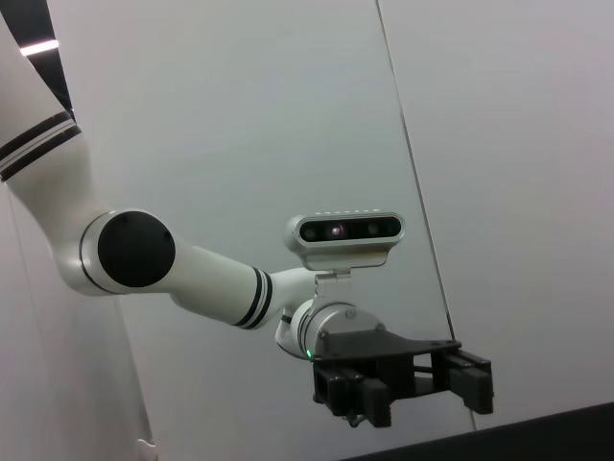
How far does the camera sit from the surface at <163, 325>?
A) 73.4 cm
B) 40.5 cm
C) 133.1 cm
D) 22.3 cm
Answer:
A
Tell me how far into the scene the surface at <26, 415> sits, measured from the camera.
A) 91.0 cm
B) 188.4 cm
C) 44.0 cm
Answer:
A
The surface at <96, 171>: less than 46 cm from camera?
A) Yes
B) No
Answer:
B
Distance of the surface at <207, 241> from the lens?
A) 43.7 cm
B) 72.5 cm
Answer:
B
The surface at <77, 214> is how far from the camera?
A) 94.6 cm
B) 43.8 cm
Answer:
B
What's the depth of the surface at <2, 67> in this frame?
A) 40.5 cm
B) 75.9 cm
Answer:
A
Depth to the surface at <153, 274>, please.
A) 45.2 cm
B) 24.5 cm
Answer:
A
